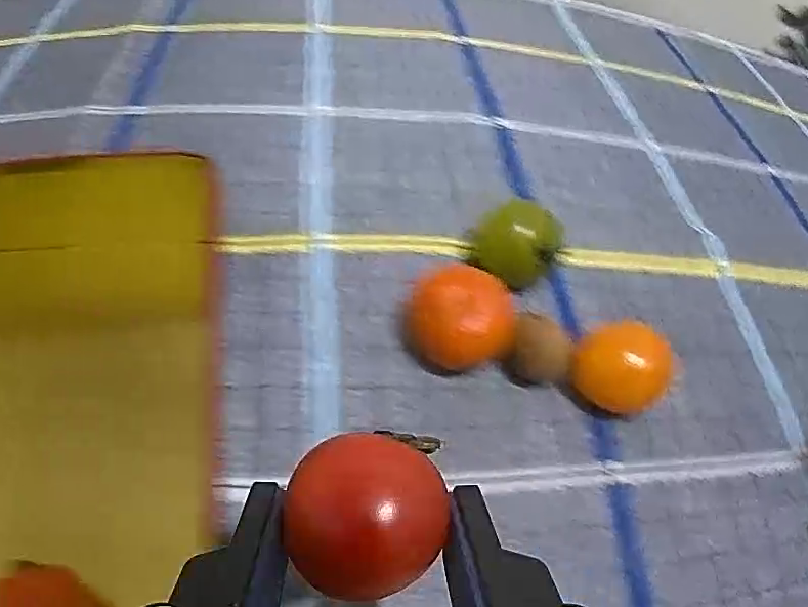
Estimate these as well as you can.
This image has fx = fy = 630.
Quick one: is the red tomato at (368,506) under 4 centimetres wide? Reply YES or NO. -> YES
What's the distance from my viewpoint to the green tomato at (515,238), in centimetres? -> 24.1
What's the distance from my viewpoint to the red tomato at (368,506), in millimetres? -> 101
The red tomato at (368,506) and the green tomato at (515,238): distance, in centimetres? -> 16.6
